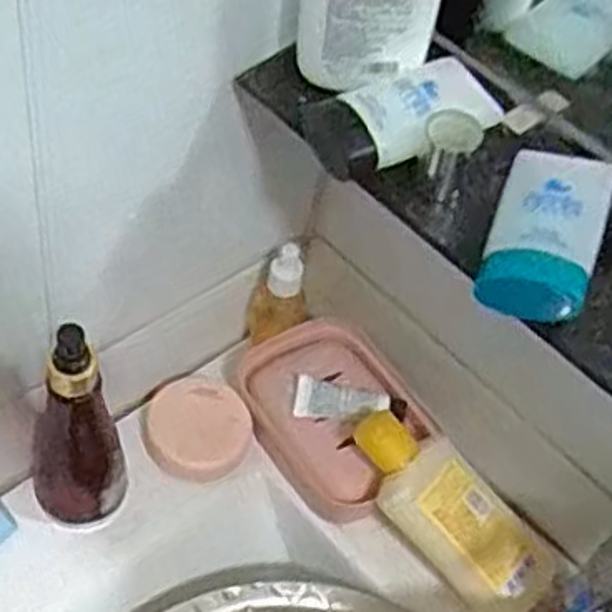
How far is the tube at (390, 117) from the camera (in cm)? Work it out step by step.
Endpoints: (316, 155), (488, 92)
Physical size ≈ 8.8 cm
Apparent size = √((488 - 316)² + (155 - 92)²) = 183 px
Focal length ≈ 950 px
Depth = focal length · physical size / apparent size = 950 · 8.8 / 183 = 45.7 cm
